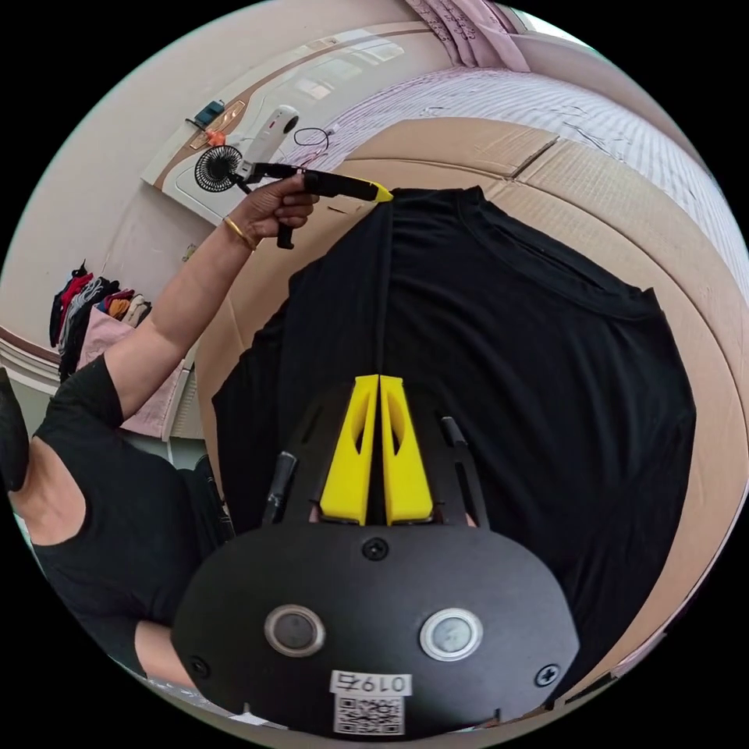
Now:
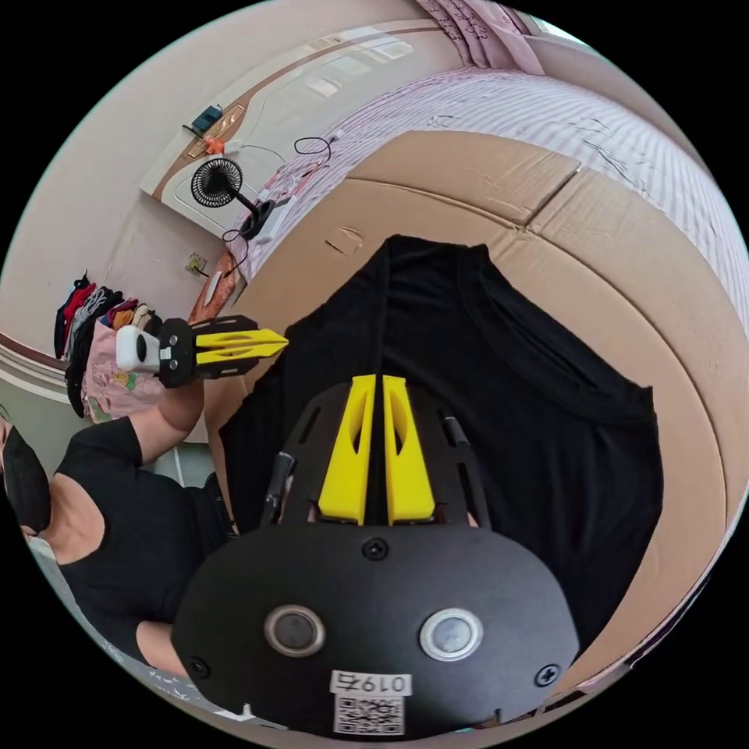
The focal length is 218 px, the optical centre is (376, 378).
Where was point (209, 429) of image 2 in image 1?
[201, 399]
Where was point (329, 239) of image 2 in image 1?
[331, 205]
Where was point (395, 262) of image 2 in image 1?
[397, 205]
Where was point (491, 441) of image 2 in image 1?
[514, 339]
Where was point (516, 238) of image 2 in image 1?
[505, 186]
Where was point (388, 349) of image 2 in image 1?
[395, 274]
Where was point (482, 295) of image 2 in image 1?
[482, 221]
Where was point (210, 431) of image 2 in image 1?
[202, 401]
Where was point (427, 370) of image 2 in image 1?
[437, 283]
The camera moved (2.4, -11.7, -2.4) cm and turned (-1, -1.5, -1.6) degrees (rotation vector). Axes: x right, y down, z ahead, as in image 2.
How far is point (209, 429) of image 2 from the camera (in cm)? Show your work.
Match in image 1: (201, 399)
Lens distortion: too large to triangulate
Depth by eye ≈ 61.2 cm
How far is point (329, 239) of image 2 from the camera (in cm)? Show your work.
Match in image 1: (331, 205)
Lens distortion: too large to triangulate
Depth by eye ≈ 48.7 cm
